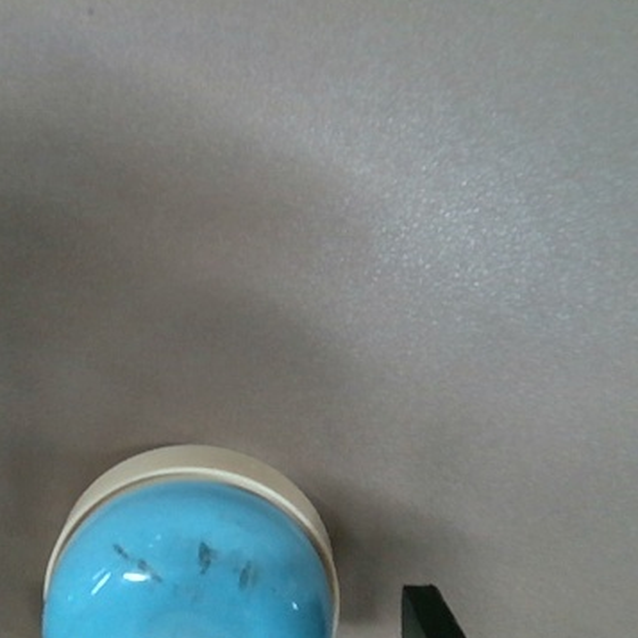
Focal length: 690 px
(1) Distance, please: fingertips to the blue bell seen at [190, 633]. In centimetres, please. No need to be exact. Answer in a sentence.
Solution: The distance from the fingertips to the blue bell seen at [190, 633] is 4 cm.
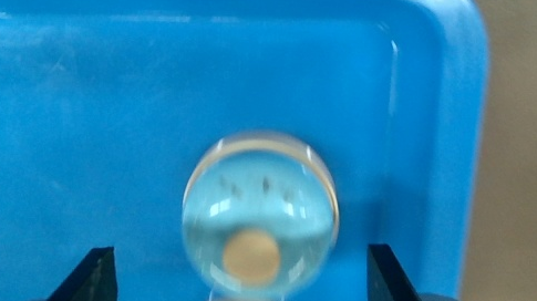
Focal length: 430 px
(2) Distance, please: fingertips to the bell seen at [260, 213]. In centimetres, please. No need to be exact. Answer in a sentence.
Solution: The distance from the fingertips to the bell seen at [260, 213] is 3 cm.
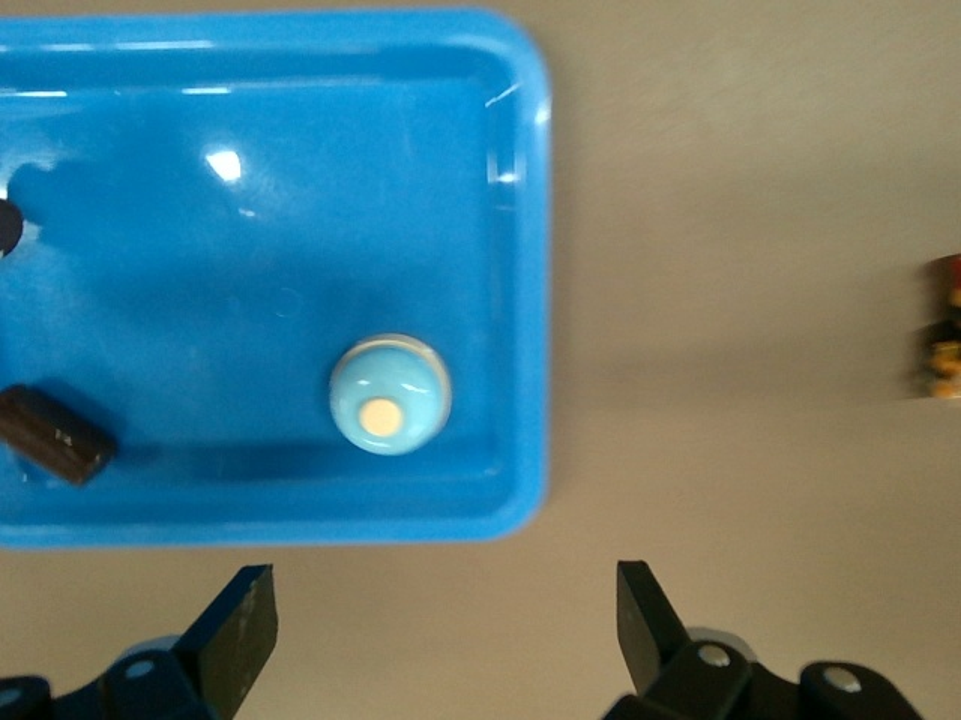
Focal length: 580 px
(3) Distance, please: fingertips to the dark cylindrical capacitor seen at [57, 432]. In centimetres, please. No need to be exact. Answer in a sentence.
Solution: The distance from the fingertips to the dark cylindrical capacitor seen at [57, 432] is 26 cm.
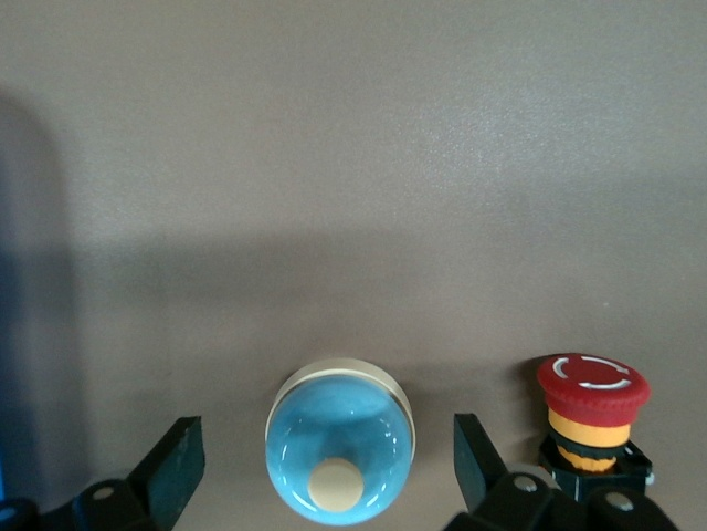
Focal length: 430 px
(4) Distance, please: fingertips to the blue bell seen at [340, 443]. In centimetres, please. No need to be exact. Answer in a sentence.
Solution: The distance from the fingertips to the blue bell seen at [340, 443] is 1 cm.
